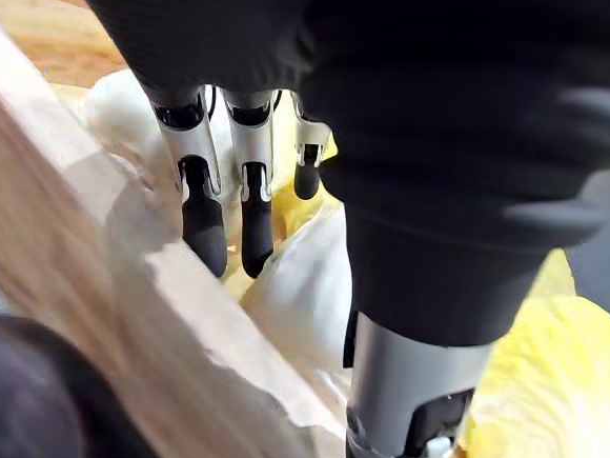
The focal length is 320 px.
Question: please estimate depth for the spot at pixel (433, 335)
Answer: Approx. 5.8 centimetres.

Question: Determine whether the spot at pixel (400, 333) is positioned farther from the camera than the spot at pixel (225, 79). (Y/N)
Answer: N.

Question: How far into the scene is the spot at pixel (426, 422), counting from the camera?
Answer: Approx. 6.5 centimetres.

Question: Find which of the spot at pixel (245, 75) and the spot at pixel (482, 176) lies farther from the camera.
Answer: The spot at pixel (245, 75).

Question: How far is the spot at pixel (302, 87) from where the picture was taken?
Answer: Approx. 7.0 centimetres.

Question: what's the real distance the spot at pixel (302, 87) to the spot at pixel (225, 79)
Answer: Approx. 3.0 centimetres.

